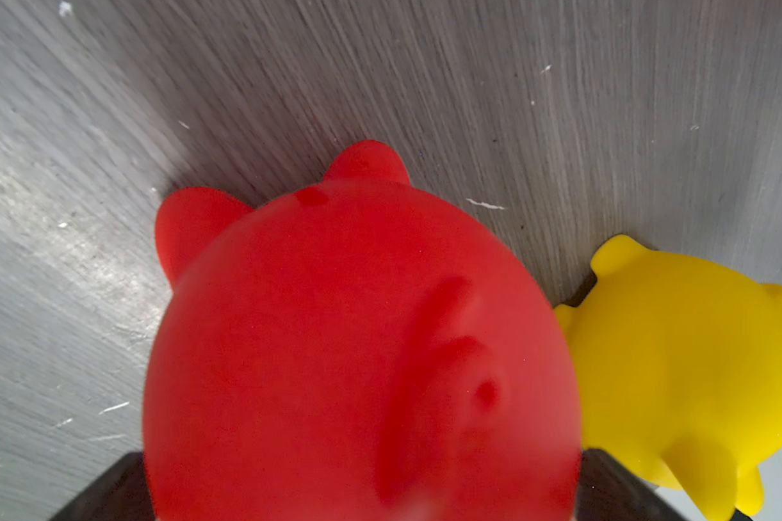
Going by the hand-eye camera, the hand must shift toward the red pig up.
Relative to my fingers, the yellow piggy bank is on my right.
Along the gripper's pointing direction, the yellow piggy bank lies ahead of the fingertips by 81 mm.
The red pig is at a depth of 71 mm.
